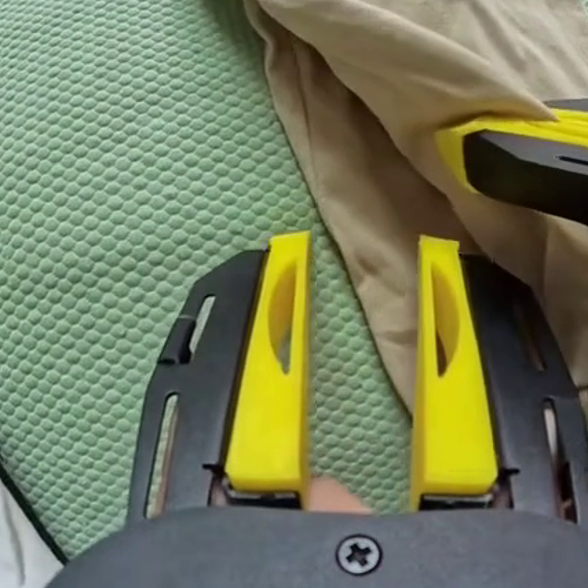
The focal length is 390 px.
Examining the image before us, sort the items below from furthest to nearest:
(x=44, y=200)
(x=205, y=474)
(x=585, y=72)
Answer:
(x=585, y=72) > (x=44, y=200) > (x=205, y=474)

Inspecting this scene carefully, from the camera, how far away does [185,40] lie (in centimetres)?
18.8

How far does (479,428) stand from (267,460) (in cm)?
4.2

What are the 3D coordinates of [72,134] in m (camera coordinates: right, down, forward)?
(-0.120, -0.079, 0.179)

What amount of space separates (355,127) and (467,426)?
0.532 ft

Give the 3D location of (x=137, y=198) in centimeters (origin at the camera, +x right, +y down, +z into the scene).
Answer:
(-7.8, -4.5, 18.2)

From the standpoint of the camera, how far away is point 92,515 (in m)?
0.18

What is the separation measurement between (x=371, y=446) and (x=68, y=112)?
236 mm

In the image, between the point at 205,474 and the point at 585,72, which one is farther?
the point at 585,72

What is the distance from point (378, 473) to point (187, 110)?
0.21m

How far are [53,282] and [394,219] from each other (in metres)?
0.17

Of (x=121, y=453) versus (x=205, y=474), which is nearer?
(x=205, y=474)

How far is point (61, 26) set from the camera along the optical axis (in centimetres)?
18.0

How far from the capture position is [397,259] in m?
0.19

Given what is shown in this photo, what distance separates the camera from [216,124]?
18.8 cm

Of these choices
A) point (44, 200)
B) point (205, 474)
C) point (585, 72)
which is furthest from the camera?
point (585, 72)

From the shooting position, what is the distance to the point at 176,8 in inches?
7.42

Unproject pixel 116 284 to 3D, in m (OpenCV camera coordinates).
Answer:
(-0.086, -0.004, 0.181)

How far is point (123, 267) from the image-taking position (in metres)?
0.18

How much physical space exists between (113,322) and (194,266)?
49 millimetres

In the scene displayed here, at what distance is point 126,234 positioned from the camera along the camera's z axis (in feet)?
0.59

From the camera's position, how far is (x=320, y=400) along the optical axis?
0.19 metres
